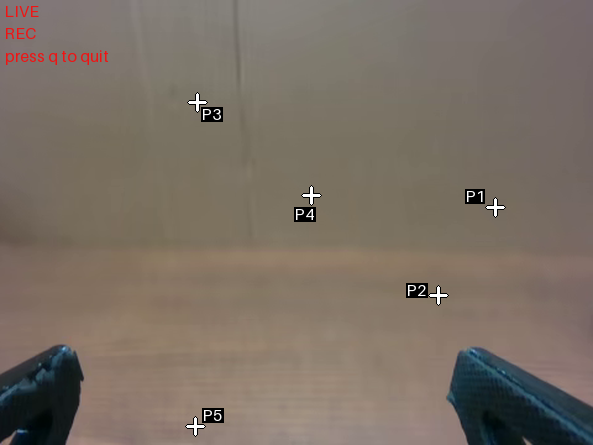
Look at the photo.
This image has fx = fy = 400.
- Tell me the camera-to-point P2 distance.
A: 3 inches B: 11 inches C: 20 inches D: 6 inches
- C: 20 inches
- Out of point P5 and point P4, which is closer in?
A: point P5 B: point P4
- A: point P5
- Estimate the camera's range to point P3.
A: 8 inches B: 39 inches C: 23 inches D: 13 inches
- C: 23 inches
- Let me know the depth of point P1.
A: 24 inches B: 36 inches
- A: 24 inches
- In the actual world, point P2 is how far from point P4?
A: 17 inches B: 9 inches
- B: 9 inches
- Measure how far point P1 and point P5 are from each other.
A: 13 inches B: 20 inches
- B: 20 inches
